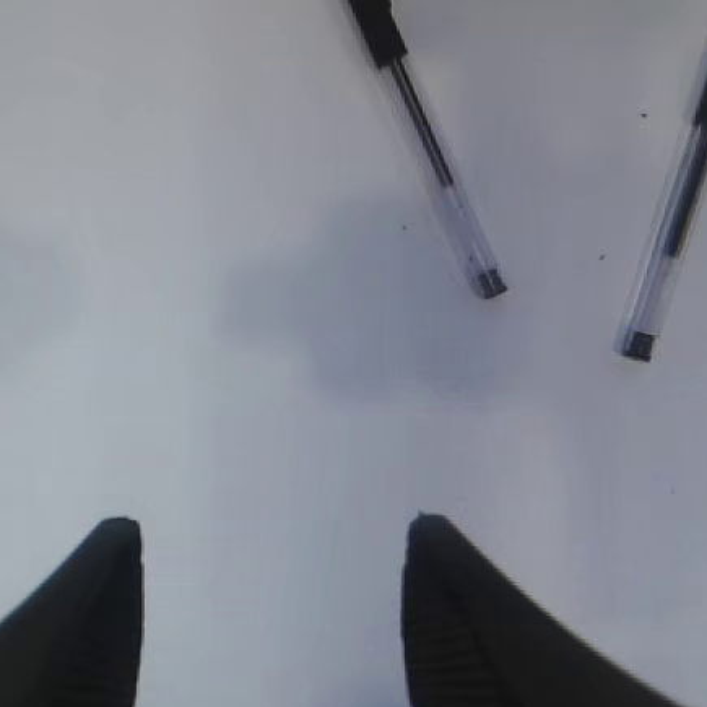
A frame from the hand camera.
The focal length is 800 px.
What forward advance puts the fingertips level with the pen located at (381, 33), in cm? Along the gripper's pointing direction, the pen located at (381, 33) lies ahead of the fingertips by 17.9 cm.
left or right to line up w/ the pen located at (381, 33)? To line up with the pen located at (381, 33), the gripper must shift right.
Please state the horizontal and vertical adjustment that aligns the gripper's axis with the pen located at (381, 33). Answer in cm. To line the gripper up with the pen located at (381, 33) in its own frame, it should move 3.5 cm to the right and 7.9 cm up.
